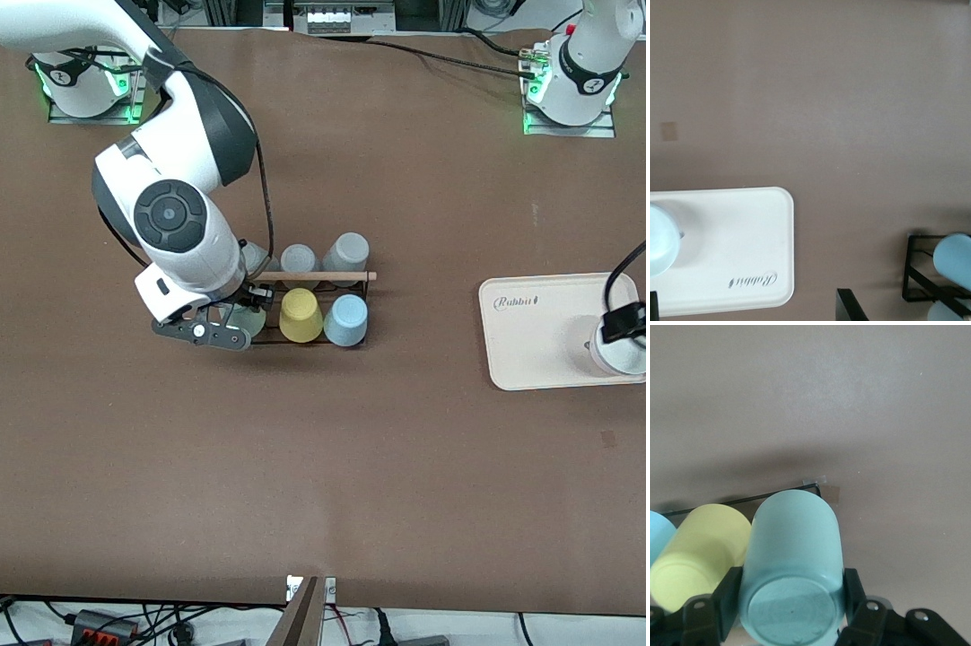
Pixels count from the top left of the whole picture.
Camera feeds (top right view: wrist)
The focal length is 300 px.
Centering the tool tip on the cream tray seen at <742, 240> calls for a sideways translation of three centimetres to the left.
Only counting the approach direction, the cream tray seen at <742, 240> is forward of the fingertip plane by thirty-five centimetres.
